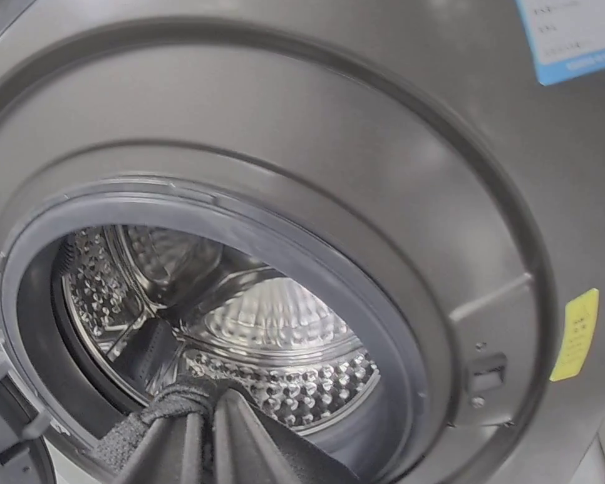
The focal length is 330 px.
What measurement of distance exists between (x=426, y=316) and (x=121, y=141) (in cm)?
16.8

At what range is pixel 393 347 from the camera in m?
0.161

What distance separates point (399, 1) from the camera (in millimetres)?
96

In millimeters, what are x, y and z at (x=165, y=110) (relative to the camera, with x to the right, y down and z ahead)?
(-56, -56, 122)

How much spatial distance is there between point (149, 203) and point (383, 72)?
0.112m

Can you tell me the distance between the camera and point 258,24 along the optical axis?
101mm

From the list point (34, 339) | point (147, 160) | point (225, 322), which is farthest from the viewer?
point (225, 322)

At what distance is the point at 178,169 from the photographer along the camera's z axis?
135 mm

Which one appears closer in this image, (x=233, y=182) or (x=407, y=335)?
(x=233, y=182)

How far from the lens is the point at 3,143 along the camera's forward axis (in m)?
0.130

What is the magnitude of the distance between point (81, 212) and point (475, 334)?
0.209 m

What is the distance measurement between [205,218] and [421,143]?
0.305 ft

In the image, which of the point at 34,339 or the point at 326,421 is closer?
the point at 34,339

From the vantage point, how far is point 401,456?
0.653 ft

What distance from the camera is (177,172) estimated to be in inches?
5.32

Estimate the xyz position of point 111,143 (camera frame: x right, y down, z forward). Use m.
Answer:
(-0.089, -0.047, 0.131)

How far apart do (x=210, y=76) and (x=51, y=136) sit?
0.096 metres

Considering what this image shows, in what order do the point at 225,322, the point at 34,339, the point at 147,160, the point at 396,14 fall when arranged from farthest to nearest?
the point at 225,322 > the point at 34,339 > the point at 147,160 > the point at 396,14

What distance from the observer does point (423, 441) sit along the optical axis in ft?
0.632

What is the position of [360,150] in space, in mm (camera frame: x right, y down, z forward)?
(23, -34, 125)

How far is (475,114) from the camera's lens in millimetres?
112

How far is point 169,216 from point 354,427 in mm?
247

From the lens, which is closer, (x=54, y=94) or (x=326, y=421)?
(x=54, y=94)
